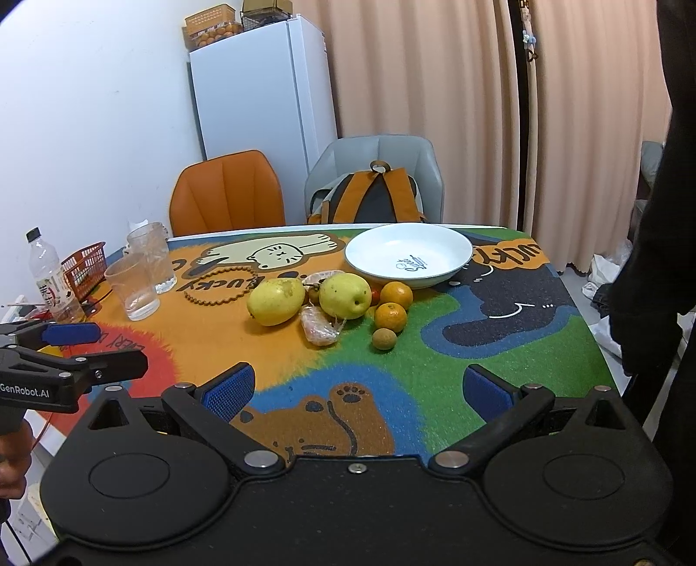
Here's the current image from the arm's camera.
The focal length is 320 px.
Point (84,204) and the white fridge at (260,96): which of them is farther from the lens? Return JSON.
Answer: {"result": "white fridge at (260,96)"}
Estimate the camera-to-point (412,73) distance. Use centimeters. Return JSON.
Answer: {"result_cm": 138.7}
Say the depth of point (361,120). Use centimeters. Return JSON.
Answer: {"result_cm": 157.1}
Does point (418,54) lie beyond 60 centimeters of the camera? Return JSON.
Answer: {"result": true}
